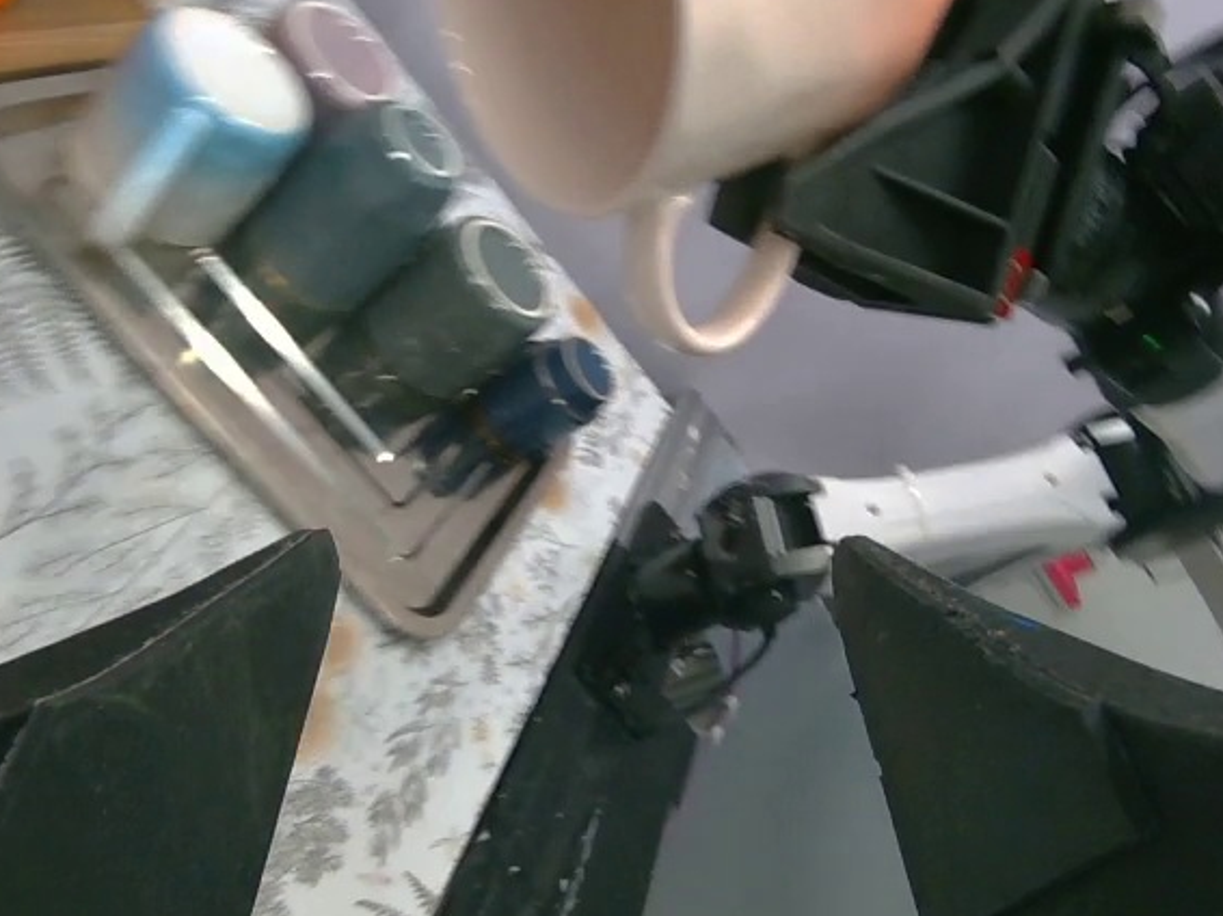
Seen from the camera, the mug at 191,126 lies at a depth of 0.382m.
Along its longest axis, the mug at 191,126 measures 0.132m.
